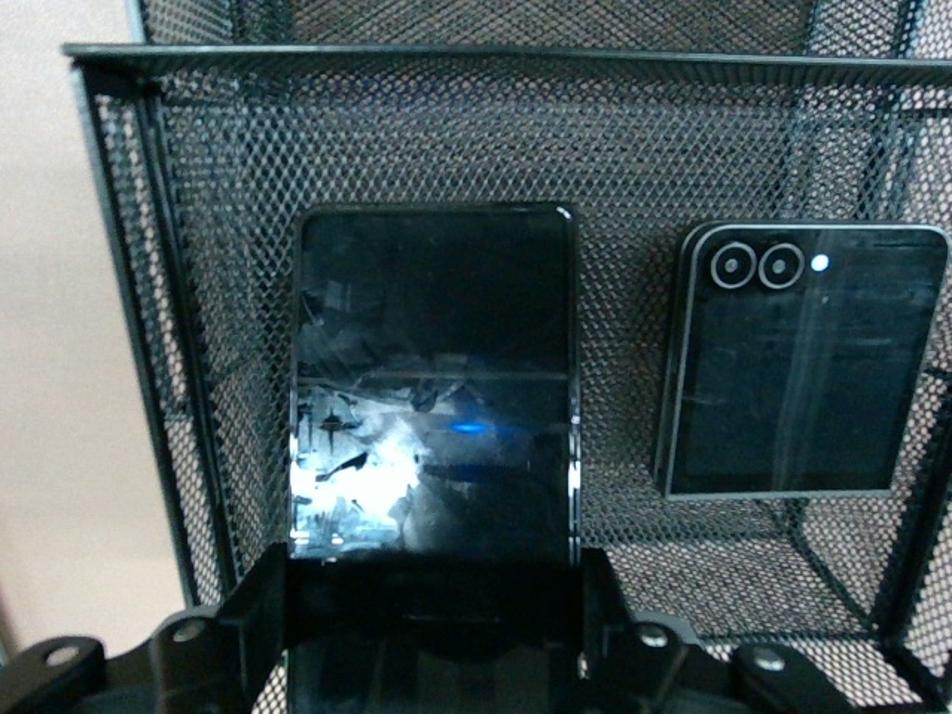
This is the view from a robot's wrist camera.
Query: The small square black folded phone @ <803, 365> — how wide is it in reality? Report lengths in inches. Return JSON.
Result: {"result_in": 2.8}
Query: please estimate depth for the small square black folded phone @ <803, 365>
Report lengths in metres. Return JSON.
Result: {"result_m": 0.159}
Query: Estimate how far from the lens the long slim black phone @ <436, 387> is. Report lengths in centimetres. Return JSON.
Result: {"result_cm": 14.3}
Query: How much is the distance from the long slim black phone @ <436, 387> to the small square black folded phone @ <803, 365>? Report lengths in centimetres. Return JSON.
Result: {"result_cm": 10.3}
